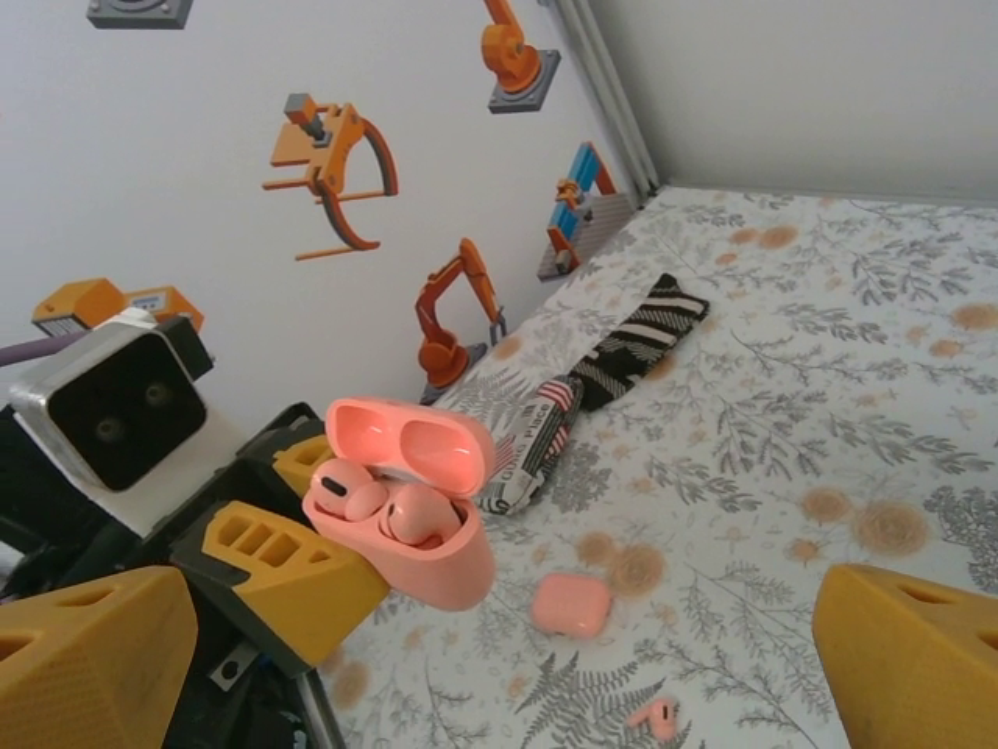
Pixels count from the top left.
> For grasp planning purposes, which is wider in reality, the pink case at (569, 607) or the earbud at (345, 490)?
The pink case
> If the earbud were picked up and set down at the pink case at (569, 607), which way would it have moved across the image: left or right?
Right
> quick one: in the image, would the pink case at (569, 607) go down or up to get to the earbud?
Up
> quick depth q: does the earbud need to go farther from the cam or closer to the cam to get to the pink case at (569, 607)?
Farther
